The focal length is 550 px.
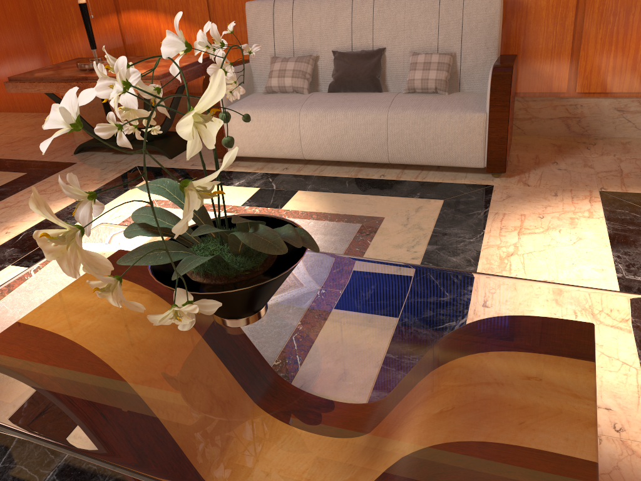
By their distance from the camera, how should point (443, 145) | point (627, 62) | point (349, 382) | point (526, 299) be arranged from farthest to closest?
point (627, 62), point (443, 145), point (526, 299), point (349, 382)

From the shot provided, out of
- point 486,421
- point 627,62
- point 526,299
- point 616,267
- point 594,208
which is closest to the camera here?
point 486,421

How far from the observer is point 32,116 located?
5.31 metres

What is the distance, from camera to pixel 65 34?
4.44 metres

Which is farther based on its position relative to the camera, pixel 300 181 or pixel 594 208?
pixel 300 181

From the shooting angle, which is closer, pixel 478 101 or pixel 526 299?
pixel 526 299

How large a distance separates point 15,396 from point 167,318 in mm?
482

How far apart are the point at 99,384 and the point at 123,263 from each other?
24cm

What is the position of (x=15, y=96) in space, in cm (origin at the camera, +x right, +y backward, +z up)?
(-298, -542, 119)

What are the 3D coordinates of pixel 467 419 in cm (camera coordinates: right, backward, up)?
(24, -90, -33)

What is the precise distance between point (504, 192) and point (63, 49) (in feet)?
12.1

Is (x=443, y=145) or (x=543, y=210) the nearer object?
(x=543, y=210)

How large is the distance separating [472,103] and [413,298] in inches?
80.6

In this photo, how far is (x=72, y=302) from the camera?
1.32 metres

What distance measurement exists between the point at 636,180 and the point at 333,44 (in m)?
1.86

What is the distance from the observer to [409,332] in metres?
1.11

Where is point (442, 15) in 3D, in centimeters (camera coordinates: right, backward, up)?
(70, -316, 115)

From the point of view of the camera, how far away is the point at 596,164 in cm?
307

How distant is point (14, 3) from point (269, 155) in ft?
10.6

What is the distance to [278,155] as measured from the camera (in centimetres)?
341

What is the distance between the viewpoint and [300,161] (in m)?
3.53

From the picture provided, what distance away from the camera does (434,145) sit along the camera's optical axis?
3.02m

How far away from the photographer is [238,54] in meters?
4.01
